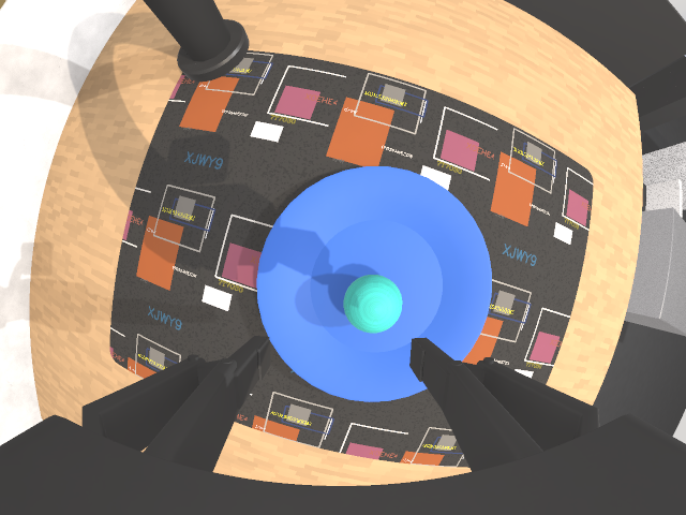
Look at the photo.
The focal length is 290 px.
| depth diff the plate seen at (355,244) - the ball seen at (372,304) | 49 mm |
| straight-line distance the plate seen at (355,244) to the ball seen at (372,304) | 69 mm |
| sensor-to-spot at (546,106) distance | 266 mm |
| 3D dist the spot at (546,106) to the spot at (102,372) | 686 mm |
| depth of the spot at (611,174) | 268 mm |
| the spot at (139,85) to the spot at (407,10) dist | 364 mm |
| the spot at (631,336) z distance from camera | 1188 mm |
| the spot at (102,372) depth from viewpoint | 271 mm |
